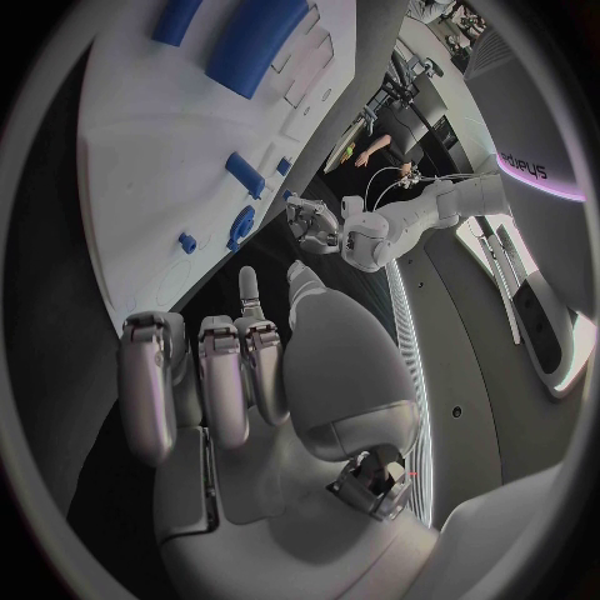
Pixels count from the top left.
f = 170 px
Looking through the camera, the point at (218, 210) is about 17.3 centimeters away.
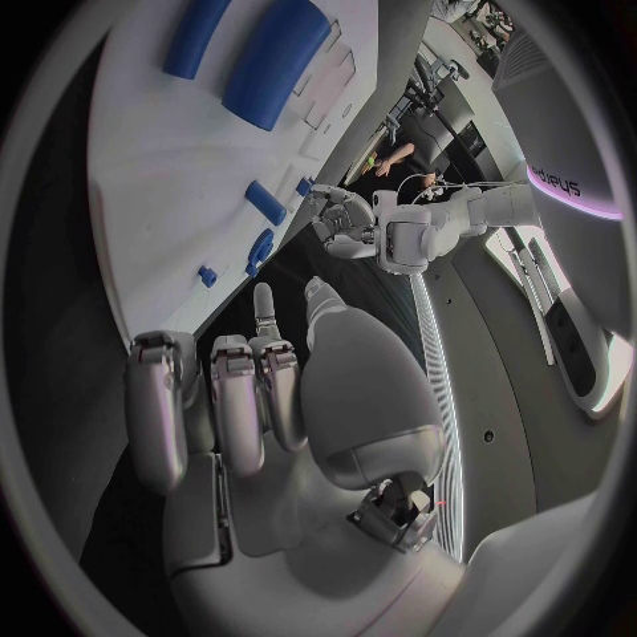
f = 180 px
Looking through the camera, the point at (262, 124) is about 7.1 centimeters away.
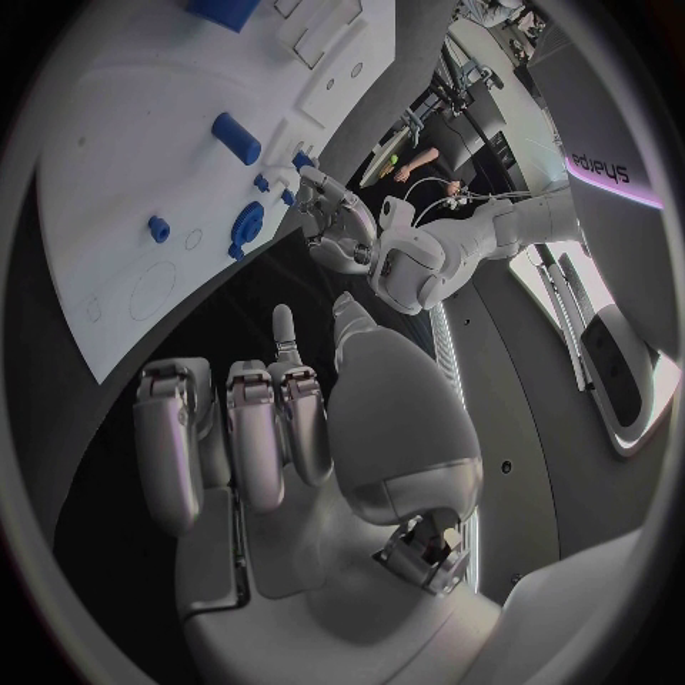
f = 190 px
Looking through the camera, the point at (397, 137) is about 127.3 centimeters away.
